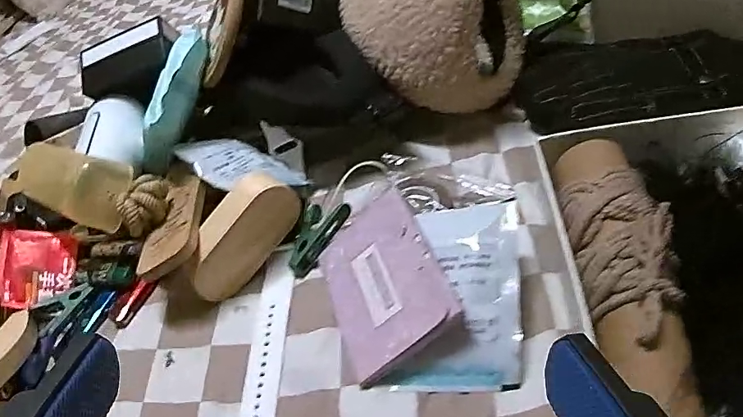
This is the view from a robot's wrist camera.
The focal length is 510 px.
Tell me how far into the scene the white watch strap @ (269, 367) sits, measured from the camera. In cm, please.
26.1 centimetres.

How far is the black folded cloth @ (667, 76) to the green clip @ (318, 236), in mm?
293 millimetres.

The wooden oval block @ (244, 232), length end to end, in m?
0.084 metres.

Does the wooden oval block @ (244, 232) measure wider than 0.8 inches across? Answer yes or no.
Yes.

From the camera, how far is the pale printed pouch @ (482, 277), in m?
0.239 metres.

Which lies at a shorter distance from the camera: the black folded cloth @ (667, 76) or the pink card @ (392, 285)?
The pink card.

